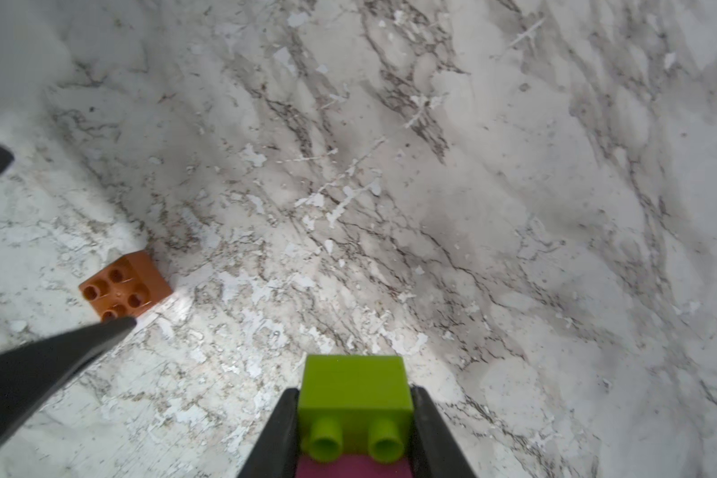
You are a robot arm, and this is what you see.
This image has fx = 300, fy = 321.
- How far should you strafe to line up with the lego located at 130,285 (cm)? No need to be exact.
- Left: 12 centimeters.
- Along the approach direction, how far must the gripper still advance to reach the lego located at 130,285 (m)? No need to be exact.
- Around 0.08 meters.
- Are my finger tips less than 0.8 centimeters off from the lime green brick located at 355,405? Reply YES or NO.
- NO.
